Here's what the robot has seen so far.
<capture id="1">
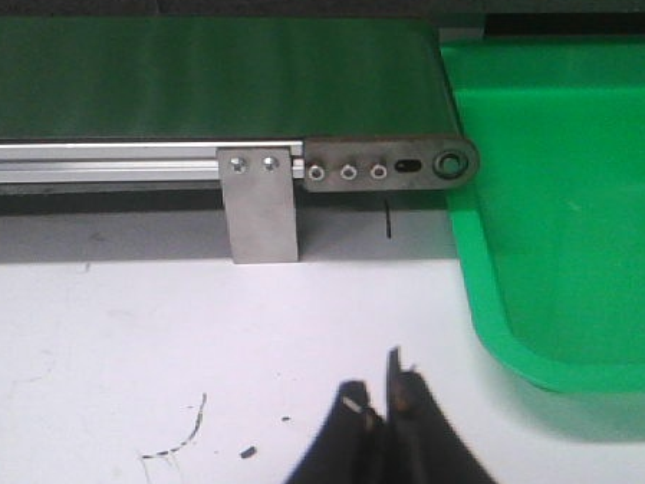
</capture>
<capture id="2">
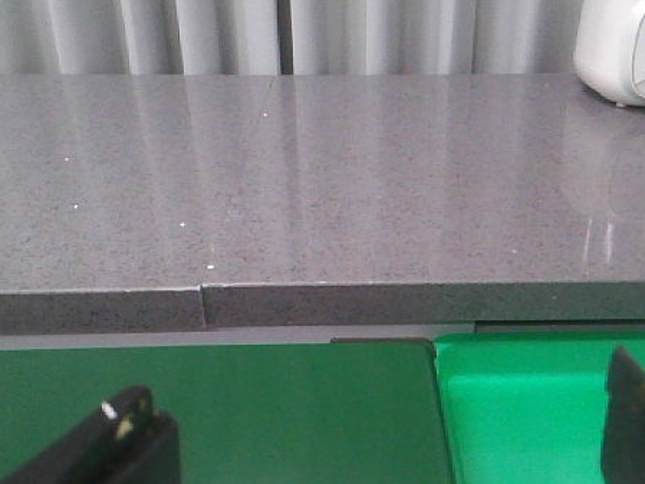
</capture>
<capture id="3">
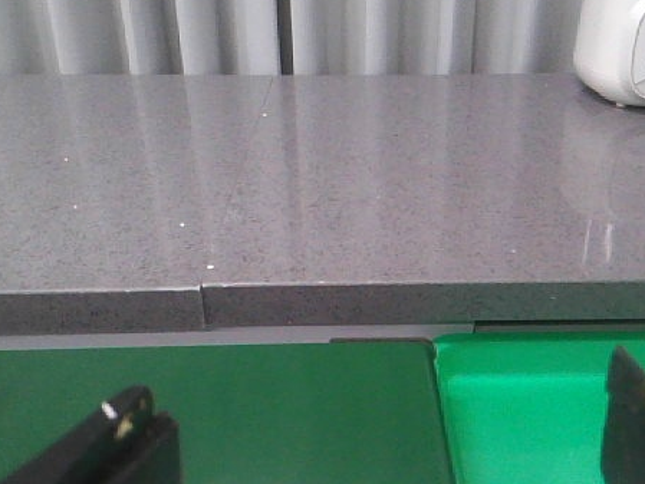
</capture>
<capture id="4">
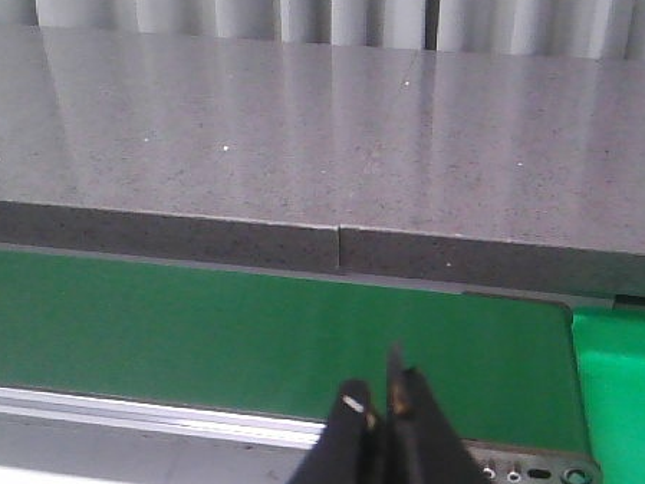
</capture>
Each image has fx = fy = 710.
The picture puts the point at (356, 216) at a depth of 58.9 cm.
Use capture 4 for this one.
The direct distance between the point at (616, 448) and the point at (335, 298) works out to 22.3 cm.
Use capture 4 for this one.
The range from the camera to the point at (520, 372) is 44.5 cm.
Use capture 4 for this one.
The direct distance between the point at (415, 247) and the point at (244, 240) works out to 14.1 cm.
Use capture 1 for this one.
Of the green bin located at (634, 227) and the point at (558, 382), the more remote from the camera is the green bin located at (634, 227).
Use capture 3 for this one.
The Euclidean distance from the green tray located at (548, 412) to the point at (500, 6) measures 75.7 cm.
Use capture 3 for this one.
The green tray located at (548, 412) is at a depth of 56.9 cm.
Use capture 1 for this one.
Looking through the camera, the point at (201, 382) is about 30.5 cm away.
